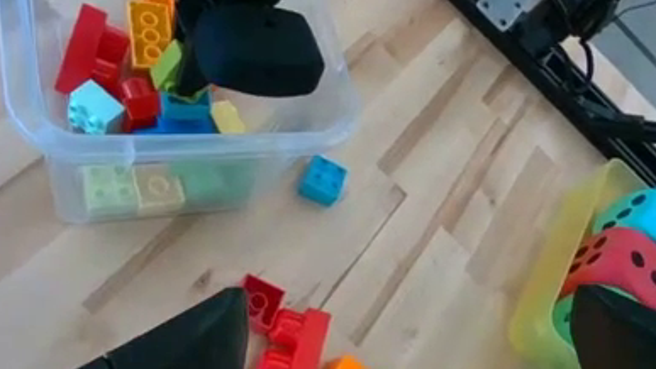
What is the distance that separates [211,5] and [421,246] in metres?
0.293

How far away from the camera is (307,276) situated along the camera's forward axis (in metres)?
0.449

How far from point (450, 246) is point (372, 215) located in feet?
0.285

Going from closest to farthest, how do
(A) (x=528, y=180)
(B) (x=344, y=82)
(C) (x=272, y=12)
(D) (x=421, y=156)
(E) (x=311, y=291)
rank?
1. (C) (x=272, y=12)
2. (B) (x=344, y=82)
3. (E) (x=311, y=291)
4. (D) (x=421, y=156)
5. (A) (x=528, y=180)

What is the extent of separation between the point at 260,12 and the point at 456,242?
317 mm

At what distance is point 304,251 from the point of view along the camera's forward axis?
0.457 meters

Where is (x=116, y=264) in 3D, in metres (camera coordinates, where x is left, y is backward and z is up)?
(0.147, -0.392, -0.057)

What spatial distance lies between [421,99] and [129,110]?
0.309 meters

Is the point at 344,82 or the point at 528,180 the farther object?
the point at 528,180

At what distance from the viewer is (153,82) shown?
439 mm

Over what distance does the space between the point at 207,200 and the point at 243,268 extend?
0.059 meters

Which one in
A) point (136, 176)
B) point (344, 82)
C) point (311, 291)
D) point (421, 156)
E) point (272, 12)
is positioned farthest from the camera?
point (421, 156)

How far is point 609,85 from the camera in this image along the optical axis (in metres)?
0.759

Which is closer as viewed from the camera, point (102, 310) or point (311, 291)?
point (102, 310)

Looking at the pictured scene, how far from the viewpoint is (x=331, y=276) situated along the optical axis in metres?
0.458

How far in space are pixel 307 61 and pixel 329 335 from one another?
23.1 centimetres

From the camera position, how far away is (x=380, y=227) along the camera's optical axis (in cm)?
49.9

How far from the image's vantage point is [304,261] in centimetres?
45.3

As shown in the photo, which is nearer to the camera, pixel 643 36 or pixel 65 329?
pixel 65 329

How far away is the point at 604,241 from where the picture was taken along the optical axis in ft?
1.756

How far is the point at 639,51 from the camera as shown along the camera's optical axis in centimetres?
250.8

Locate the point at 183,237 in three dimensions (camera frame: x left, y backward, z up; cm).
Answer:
(10.8, -42.0, -4.1)

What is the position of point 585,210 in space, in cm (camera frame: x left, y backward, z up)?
(-27.1, -55.7, -2.7)
